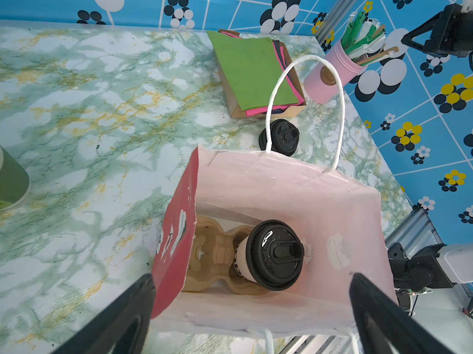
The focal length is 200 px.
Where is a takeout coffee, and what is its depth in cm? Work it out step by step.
Pixel: (272, 253)
Edges: (243, 240), (301, 269)
Size in pixels = sqrt((301 - 243)^2 + (269 - 240)^2) = 65 px
True size: about 8.8 cm
Depth = focal length * true size / size in pixels = 200 * 8.8 / 65 = 27.1 cm
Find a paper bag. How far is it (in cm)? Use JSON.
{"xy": [278, 184], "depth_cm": 25.0}
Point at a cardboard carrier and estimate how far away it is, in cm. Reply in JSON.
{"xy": [209, 250], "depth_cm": 34.6}
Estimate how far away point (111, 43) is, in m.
0.432
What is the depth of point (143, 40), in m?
0.469
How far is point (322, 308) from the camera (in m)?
0.237
